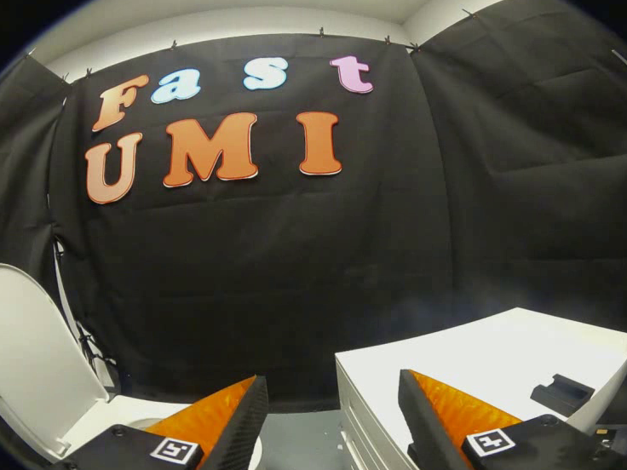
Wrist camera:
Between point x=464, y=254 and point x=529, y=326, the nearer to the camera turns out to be point x=529, y=326.
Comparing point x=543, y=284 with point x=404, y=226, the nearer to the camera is point x=543, y=284.
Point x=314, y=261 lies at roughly 120cm from the camera.
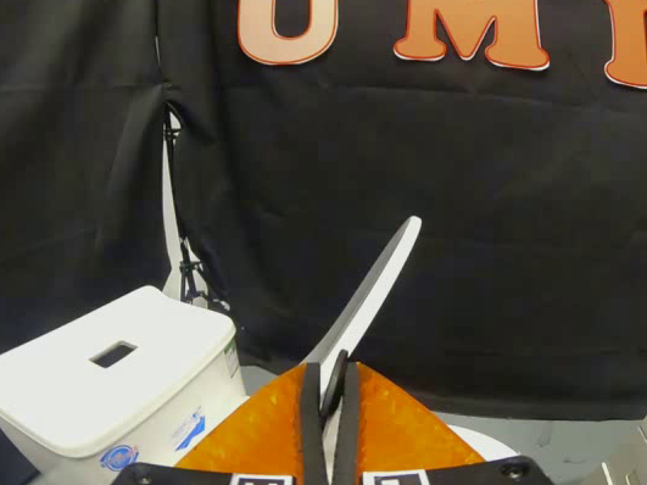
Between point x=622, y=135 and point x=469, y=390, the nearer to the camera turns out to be point x=622, y=135.
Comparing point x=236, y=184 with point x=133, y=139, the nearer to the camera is point x=133, y=139.
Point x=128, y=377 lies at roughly 43cm from the camera.
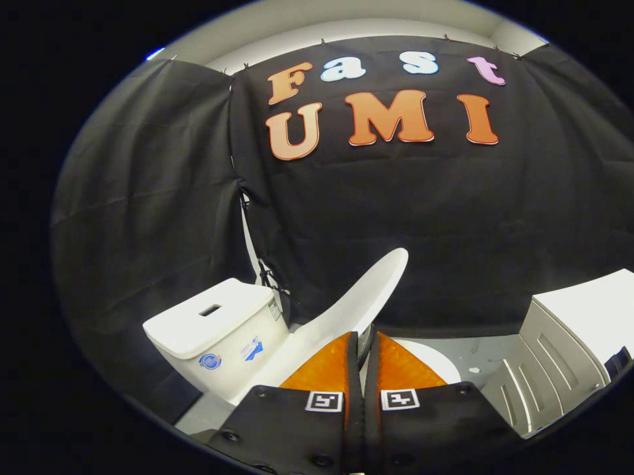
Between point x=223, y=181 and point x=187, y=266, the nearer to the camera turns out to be point x=187, y=266.
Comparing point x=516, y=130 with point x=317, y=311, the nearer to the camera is point x=516, y=130.
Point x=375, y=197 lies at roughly 107cm from the camera.
